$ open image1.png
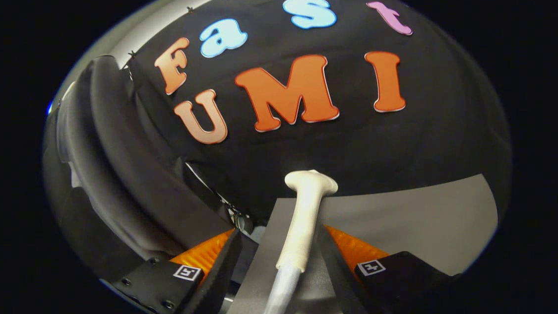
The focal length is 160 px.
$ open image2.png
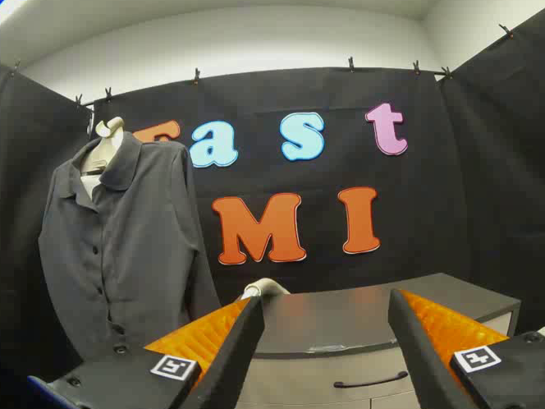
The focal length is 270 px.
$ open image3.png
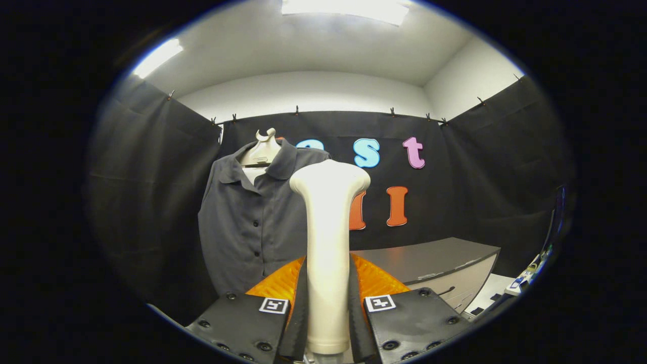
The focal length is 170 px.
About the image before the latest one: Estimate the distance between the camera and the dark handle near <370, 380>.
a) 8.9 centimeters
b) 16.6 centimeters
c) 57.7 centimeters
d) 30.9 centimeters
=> d)
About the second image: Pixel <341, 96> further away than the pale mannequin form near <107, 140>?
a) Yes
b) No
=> a)
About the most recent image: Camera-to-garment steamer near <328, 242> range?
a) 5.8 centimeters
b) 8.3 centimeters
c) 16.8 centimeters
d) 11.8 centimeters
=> d)
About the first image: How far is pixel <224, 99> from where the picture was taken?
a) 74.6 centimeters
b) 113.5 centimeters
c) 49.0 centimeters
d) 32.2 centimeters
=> a)
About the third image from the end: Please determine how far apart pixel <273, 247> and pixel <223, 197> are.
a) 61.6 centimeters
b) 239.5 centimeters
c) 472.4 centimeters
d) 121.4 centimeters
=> d)
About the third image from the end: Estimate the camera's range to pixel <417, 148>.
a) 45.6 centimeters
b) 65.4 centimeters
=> b)
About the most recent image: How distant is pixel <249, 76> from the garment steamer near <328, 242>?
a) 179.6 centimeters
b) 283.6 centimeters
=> b)
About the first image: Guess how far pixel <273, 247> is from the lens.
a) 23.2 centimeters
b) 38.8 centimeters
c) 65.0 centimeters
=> a)
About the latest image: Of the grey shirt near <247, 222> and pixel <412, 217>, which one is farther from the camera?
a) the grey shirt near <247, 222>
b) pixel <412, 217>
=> b)
